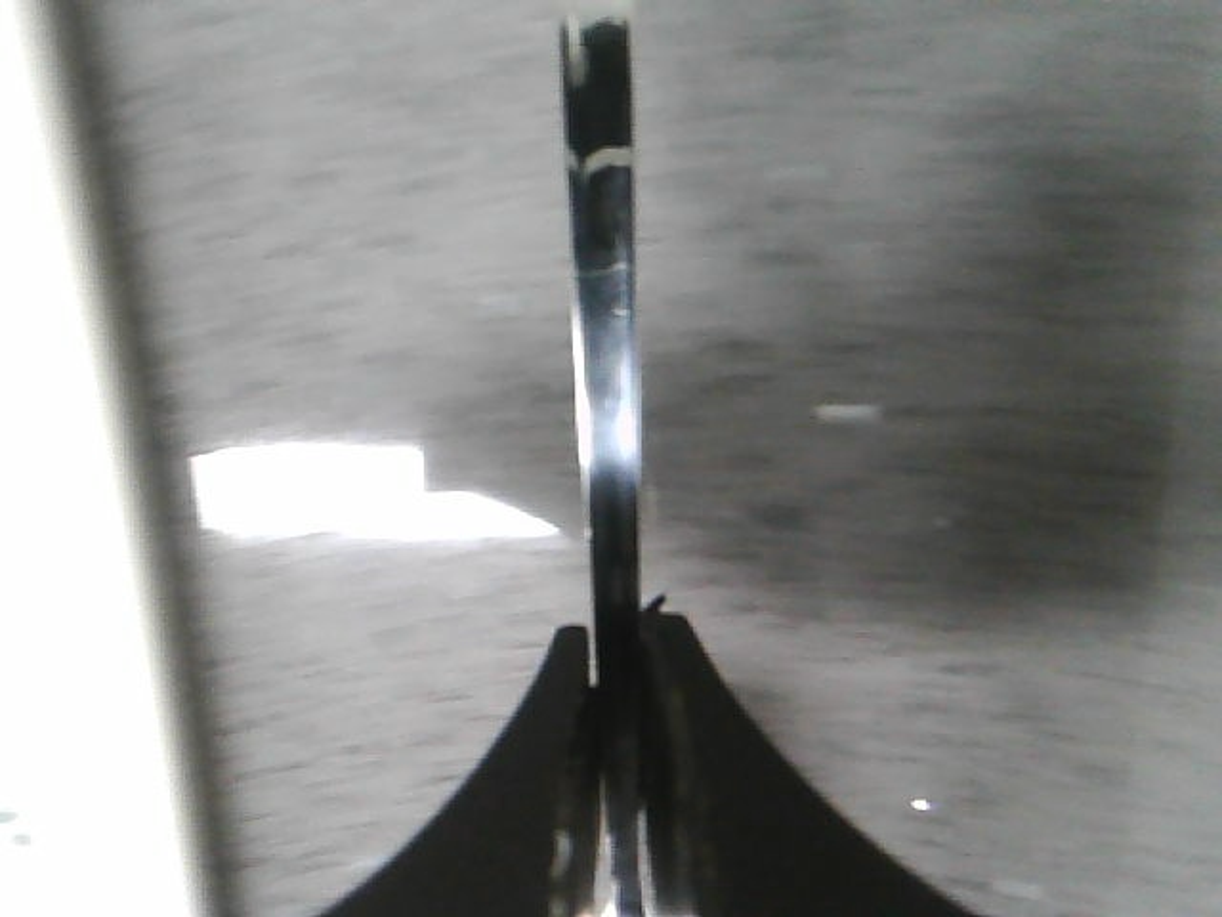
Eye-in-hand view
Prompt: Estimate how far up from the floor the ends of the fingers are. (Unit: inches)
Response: 2.0in

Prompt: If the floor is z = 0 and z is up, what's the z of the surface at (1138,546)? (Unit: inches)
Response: 0.0in

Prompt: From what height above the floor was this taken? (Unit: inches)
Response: 6.2in

